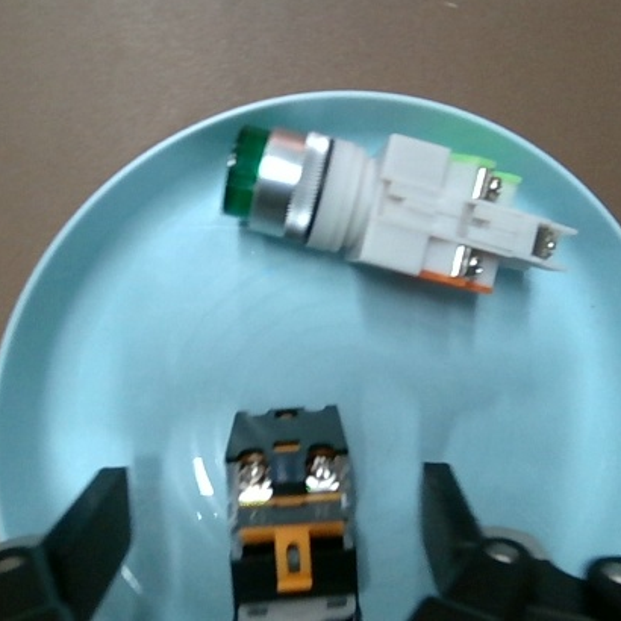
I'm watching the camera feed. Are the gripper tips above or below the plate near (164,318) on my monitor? In the photo, the gripper tips are below the plate near (164,318).
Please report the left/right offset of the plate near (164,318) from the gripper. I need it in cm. 3.2 centimeters to the left or so.
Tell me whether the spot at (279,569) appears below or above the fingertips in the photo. The spot at (279,569) appears below the fingertips in the photo.
